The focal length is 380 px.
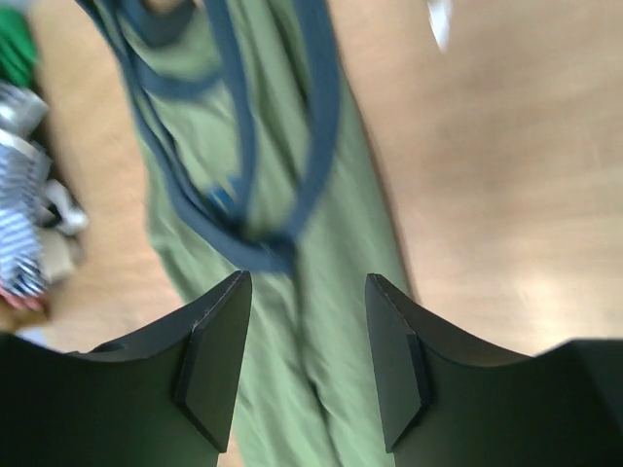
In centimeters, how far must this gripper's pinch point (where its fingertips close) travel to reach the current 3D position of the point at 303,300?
10.0

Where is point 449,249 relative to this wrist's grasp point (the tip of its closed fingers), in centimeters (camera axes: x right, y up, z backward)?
(7.1, 1.0, -4.2)

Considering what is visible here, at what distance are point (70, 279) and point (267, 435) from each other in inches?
15.20

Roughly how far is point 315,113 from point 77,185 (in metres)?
0.355

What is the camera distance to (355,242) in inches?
8.78

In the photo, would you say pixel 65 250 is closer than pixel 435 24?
No

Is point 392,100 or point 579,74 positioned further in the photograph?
point 392,100

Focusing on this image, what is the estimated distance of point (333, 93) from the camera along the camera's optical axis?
19.7 cm

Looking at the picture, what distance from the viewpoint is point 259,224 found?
253 mm

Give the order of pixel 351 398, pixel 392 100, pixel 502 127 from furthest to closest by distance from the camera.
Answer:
pixel 351 398
pixel 392 100
pixel 502 127

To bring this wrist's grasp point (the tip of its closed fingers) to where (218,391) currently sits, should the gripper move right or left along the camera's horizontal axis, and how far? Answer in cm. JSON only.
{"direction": "left", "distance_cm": 2.2}

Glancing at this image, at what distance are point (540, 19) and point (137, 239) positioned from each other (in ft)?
1.203

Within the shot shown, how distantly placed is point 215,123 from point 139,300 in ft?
0.820

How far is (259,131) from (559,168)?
0.509 feet

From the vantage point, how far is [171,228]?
1.012ft

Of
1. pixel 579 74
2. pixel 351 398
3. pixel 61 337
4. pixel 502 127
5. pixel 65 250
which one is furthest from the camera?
pixel 61 337

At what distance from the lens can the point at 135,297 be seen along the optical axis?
0.421m

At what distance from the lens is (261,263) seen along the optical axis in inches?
9.39

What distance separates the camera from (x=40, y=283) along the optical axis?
0.435 metres

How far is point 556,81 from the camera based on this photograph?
14.7cm

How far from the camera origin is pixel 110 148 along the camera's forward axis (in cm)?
36.5

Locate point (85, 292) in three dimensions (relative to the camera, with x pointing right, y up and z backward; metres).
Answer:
(-0.307, -0.080, -0.509)

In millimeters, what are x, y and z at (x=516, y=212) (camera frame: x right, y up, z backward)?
(90, 9, -168)

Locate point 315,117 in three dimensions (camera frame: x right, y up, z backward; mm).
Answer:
(2, 62, -204)

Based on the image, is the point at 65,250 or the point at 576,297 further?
the point at 65,250

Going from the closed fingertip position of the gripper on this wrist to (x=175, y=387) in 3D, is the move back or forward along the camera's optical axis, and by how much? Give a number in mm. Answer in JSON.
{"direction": "back", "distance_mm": 81}

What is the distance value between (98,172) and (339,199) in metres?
0.298
